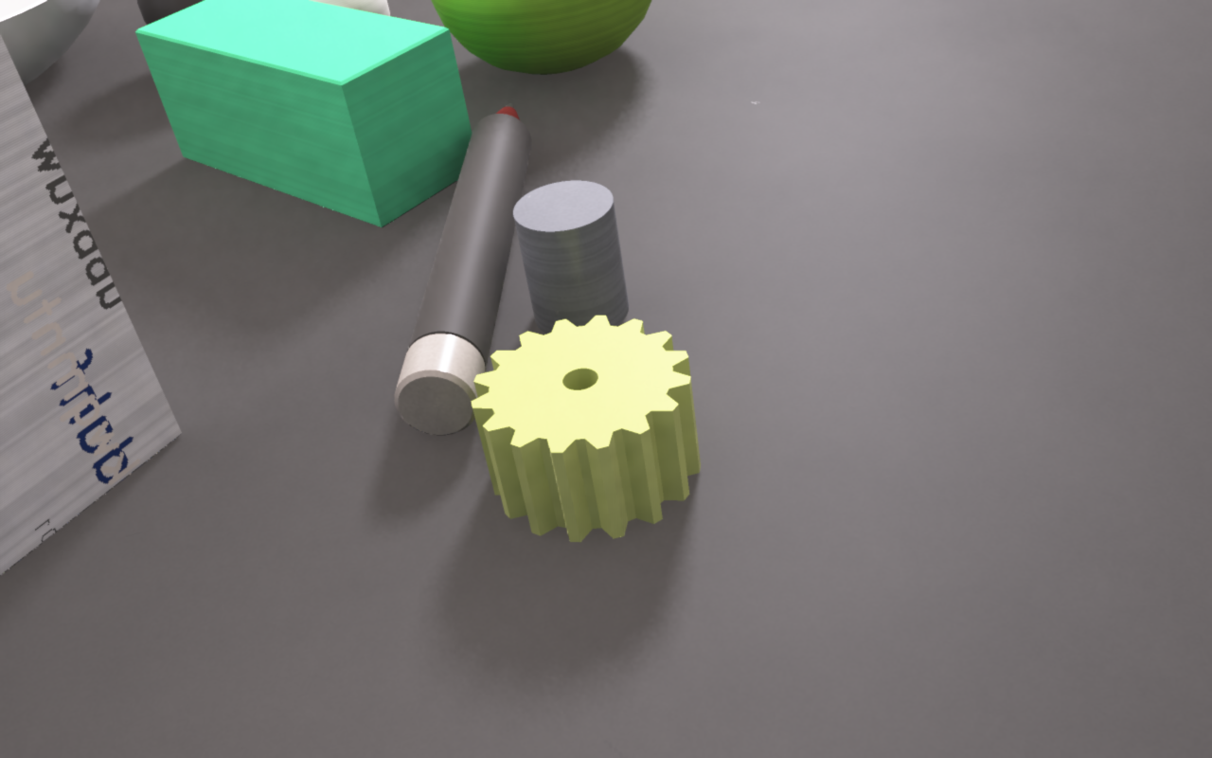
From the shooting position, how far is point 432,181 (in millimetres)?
342

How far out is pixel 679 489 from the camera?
0.228 metres

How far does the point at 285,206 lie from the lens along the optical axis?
1.155 feet

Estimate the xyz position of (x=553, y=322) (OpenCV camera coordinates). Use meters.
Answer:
(-0.012, -0.013, 0.276)

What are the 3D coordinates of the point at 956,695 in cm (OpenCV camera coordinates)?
(5.5, 5.0, 18.6)

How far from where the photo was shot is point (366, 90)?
0.314 meters

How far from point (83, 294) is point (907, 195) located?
0.653ft

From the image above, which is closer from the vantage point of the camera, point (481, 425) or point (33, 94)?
point (481, 425)

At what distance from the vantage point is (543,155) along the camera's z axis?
356 millimetres

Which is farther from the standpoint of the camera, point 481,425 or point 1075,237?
point 1075,237

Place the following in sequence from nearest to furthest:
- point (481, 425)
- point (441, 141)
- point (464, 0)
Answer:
point (481, 425) < point (441, 141) < point (464, 0)

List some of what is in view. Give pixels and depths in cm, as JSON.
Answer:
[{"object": "block", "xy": [314, 100], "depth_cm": 31.9}, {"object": "gear", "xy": [588, 426], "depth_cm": 21.5}]

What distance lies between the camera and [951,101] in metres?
0.348

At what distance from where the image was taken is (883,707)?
0.186 m

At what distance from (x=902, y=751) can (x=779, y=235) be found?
6.05 inches

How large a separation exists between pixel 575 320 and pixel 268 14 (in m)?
0.159

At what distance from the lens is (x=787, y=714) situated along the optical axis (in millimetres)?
188

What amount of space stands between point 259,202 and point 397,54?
70 millimetres
